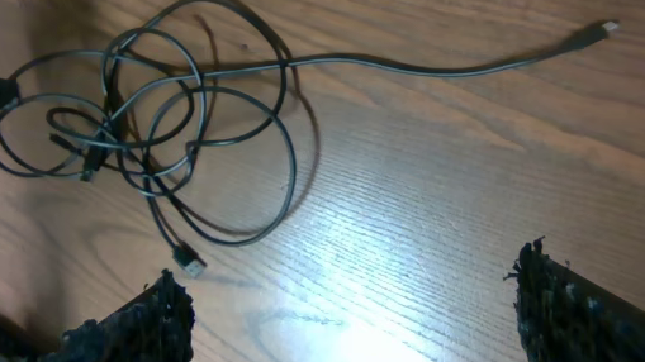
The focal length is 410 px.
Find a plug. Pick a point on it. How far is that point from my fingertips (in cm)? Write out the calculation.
Where the fingertips would meet: at (335, 304), depth ≈ 9.5 cm
Plug: at (184, 255), depth ≈ 39.1 cm
Forward = object depth − fingertip depth = 39.1 − 9.5 = 29.6 cm
Right of the fingertips ≈ -14.5 cm
Down from the fingertips ≈ 6.2 cm
Straight-line distance = √(forward² + right² + down²) = √(29.6² + (-14.5)² + 6.2²) = 33.5 cm
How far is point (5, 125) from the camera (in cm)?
46.0
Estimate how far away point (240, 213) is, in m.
0.364
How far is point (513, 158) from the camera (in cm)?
28.3
